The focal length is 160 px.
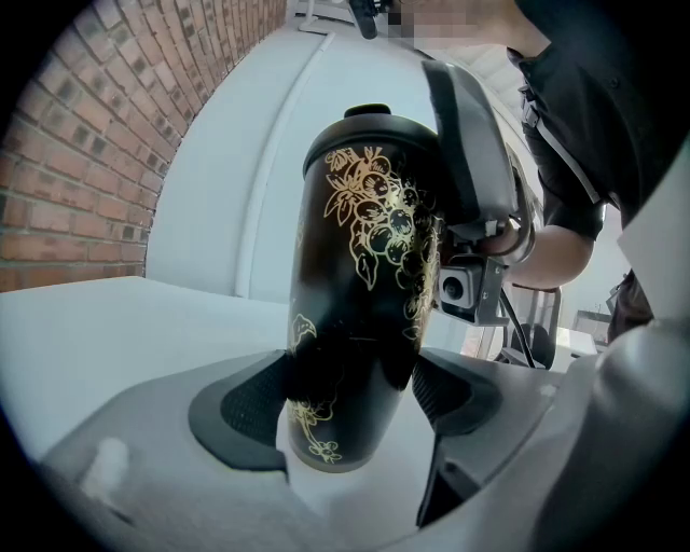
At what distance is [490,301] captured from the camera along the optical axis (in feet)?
0.31

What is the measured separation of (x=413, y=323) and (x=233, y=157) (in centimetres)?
66.0

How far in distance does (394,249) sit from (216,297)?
0.47 meters

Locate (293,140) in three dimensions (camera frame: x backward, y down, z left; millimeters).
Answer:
(-456, -446, 186)

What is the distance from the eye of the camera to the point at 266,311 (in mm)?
392

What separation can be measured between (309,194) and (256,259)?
0.45 meters

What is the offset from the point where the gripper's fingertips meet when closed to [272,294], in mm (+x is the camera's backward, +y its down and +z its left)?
(-358, 20, 239)

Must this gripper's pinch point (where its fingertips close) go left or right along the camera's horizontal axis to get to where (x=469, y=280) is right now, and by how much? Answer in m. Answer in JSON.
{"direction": "right", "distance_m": 0.074}

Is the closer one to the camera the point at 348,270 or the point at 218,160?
the point at 348,270

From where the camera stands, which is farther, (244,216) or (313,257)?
(244,216)

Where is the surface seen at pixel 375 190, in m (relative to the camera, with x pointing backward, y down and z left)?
(-0.071, -0.038, -0.013)

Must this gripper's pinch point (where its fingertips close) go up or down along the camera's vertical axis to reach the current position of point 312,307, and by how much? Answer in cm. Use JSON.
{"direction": "up", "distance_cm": 3.4}

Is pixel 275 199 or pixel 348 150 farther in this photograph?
pixel 275 199

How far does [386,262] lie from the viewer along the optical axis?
7.3 cm

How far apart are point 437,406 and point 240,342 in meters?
0.39

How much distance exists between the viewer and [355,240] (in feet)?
0.24

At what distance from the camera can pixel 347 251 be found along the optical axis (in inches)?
2.90

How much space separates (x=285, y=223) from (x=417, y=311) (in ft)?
1.57

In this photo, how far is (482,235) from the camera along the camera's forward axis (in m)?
0.10

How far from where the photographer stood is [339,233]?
0.244 feet

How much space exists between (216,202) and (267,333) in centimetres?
42.8

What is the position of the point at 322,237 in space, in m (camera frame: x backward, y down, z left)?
(-0.077, -0.016, 0.012)

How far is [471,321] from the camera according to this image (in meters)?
0.10

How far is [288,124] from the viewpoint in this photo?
445 millimetres

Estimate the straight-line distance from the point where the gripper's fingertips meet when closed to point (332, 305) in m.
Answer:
0.05
